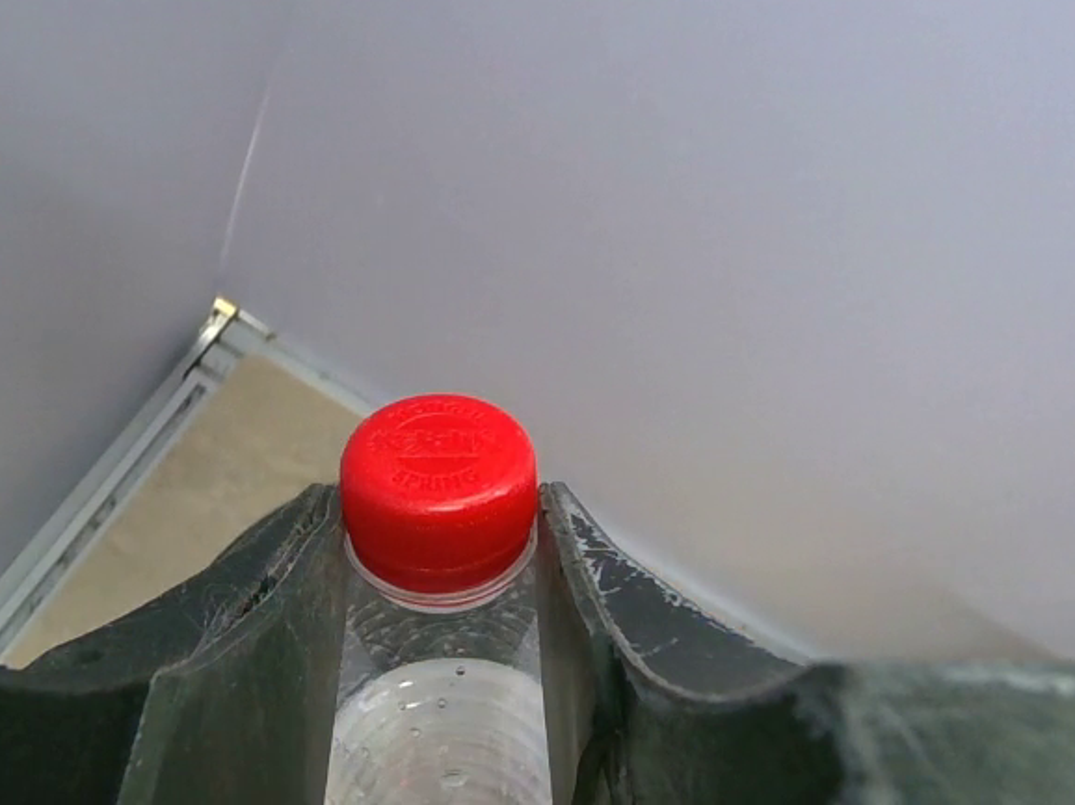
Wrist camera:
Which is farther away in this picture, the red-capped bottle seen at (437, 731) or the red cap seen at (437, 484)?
That's the red-capped bottle.
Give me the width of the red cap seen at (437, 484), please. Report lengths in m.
Looks like 0.030 m.
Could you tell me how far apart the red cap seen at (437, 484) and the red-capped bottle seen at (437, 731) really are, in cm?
My estimate is 6.8 cm.
